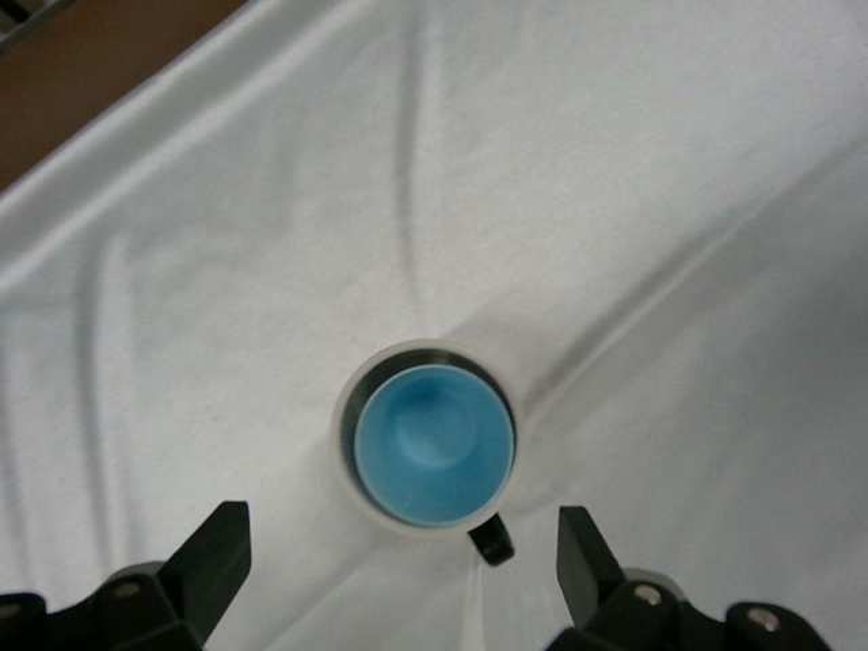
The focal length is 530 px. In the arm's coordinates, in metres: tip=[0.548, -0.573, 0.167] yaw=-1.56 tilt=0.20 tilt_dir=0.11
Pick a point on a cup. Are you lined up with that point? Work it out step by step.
Cup: at (434, 449)
Spot straight below the gripper: (422, 477)
Offset right in the picture ≈ 0.006 m
Offset up in the picture ≈ 0.014 m
Picture right, in the arm's axes = (cos(yaw), sin(yaw)) = (cos(-1.56), sin(-1.56)) = (0.011, -1.000)
Picture up, in the arm's axes = (-sin(yaw), cos(yaw)) = (1.000, 0.011)
Move = offset right * picture right + offset up * picture up = 0.006 * (0.011, -1.000) + 0.014 * (1.000, 0.011) = (0.014, -0.006) m
New position = tip + move = (0.548, -0.573) + (0.014, -0.006) = (0.562, -0.579) m
Distance to move = sqrt(0.014^2 + (-0.006)^2) = 0.015 m
Lined up (within 0.02 m)? 0.015 < 0.02, so yes
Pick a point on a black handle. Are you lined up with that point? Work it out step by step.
Black handle: at (491, 544)
Spot straight below the gripper: (422, 477)
Offset right in the picture ≈ 0.034 m
Offset up in the picture ≈ -0.033 m
Picture right, in the arm's axes = (cos(yaw), sin(yaw)) = (cos(-1.56), sin(-1.56)) = (0.011, -1.000)
Picture up, in the arm's axes = (-sin(yaw), cos(yaw)) = (1.000, 0.011)
Move = offset right * picture right + offset up * picture up = 0.034 * (0.011, -1.000) + (-0.033) * (1.000, 0.011) = (-0.033, -0.034) m
New position = tip + move = (0.548, -0.573) + (-0.033, -0.034) = (0.515, -0.607) m
Distance to move = sqrt((-0.033)^2 + (-0.034)^2) = 0.047 m
Lined up (within 0.02 m)? 0.047 >= 0.02, so no
